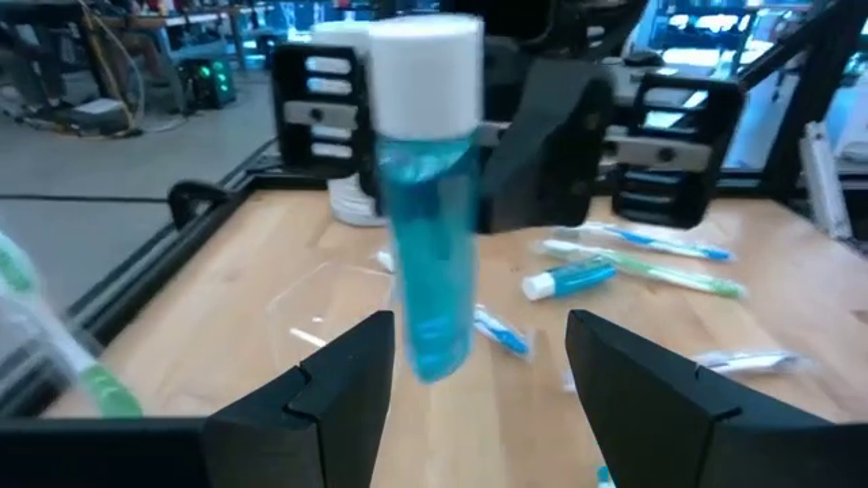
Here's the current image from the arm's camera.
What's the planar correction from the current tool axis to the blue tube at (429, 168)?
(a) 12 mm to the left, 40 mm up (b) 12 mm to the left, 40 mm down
a
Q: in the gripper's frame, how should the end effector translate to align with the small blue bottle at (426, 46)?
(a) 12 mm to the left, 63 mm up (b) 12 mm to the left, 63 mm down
a
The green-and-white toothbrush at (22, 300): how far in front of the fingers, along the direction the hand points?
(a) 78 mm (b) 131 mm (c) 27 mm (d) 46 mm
d
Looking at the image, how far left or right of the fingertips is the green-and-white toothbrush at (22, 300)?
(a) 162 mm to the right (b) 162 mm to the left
b
